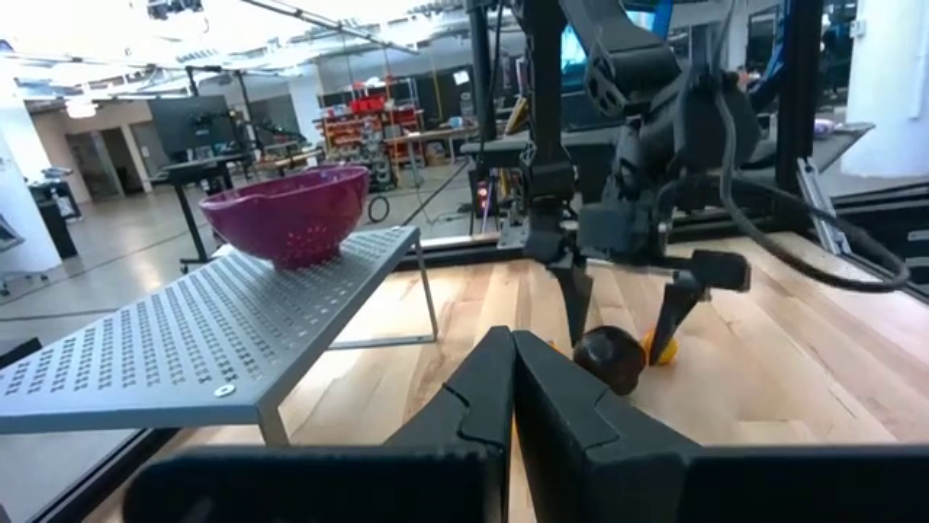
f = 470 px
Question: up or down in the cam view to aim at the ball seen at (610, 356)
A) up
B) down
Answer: B

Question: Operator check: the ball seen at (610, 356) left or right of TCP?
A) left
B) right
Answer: B

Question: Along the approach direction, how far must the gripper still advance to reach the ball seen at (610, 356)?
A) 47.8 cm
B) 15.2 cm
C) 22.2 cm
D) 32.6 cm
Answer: C

